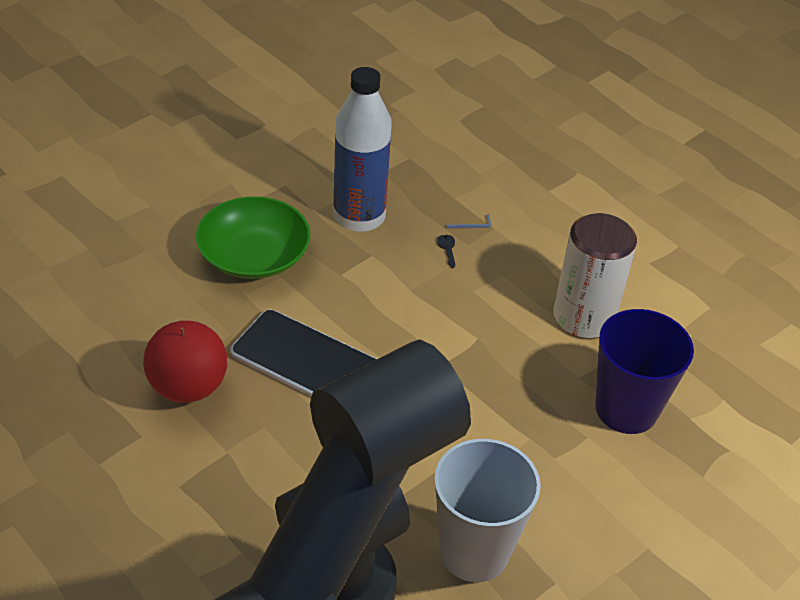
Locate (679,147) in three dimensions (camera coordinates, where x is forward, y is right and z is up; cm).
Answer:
(150.8, 34.1, 18.6)

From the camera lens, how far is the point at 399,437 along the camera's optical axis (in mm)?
779

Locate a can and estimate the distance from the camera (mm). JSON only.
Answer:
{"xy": [593, 273], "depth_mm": 1208}

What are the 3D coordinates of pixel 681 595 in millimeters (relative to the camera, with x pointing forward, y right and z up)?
(1075, 245, -257)

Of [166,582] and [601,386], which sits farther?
[601,386]

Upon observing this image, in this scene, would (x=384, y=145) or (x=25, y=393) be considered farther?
(x=384, y=145)

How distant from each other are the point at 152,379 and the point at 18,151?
0.427 metres

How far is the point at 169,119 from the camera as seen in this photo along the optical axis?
1.489 metres

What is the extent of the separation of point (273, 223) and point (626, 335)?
1.351ft

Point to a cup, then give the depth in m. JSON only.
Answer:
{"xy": [483, 496], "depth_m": 1.087}

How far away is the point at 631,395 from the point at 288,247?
0.415m

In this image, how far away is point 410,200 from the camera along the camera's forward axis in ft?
4.633

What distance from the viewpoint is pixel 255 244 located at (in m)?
1.342

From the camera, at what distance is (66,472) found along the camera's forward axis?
112.7 centimetres

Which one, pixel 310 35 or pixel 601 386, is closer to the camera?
pixel 601 386

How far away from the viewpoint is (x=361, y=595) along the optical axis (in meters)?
1.017

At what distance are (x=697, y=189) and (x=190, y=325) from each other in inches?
25.17

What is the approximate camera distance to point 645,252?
137.5 cm

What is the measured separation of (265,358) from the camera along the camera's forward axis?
1.224 metres
